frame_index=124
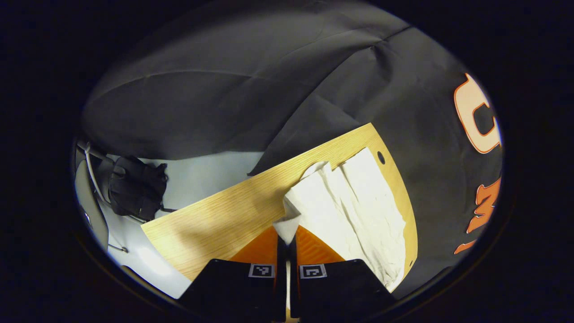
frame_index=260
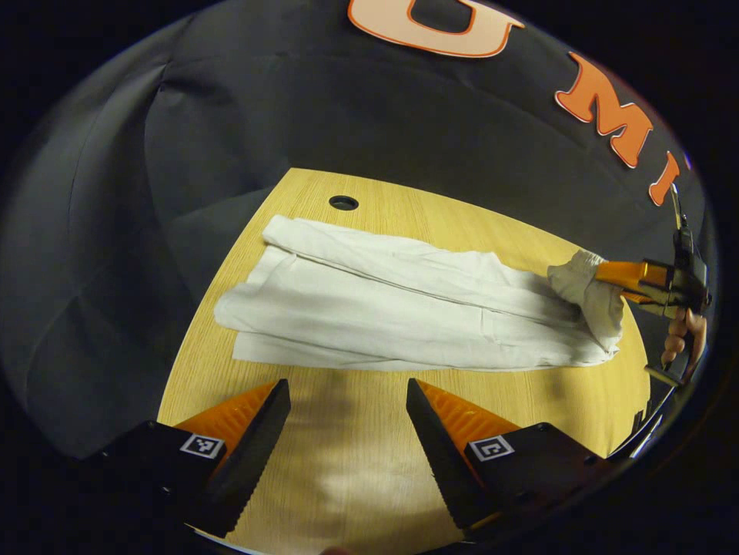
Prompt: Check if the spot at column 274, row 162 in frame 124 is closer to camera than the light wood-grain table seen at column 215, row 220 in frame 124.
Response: no

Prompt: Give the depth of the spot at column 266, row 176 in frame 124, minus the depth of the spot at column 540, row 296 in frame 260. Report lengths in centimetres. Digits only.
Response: -20.7

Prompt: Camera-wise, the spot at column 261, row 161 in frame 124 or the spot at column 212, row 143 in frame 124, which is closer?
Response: spot at column 212, row 143 in frame 124

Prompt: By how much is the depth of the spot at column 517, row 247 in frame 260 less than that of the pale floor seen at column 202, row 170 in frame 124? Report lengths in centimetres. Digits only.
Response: 26.3

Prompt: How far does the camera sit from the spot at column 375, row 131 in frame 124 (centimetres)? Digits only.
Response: 55.2

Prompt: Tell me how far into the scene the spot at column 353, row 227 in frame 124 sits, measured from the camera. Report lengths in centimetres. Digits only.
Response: 23.4

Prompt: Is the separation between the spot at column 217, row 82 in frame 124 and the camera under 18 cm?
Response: no

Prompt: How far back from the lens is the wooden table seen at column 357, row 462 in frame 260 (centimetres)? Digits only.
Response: 17.0

